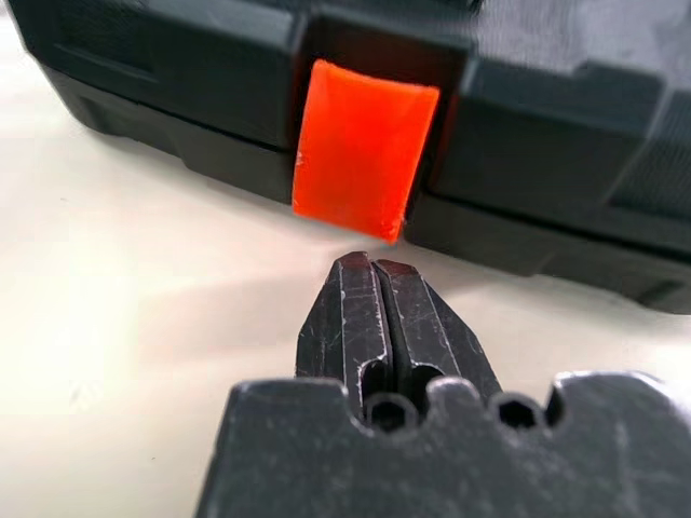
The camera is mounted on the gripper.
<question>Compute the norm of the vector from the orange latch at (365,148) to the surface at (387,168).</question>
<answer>0.6 cm</answer>
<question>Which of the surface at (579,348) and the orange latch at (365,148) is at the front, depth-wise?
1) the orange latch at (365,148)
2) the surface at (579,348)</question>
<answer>1</answer>
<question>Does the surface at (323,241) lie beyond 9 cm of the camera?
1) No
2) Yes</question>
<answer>2</answer>
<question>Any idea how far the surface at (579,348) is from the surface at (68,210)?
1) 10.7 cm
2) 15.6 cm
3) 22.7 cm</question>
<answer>2</answer>
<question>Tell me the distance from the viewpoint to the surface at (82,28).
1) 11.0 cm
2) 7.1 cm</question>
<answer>1</answer>
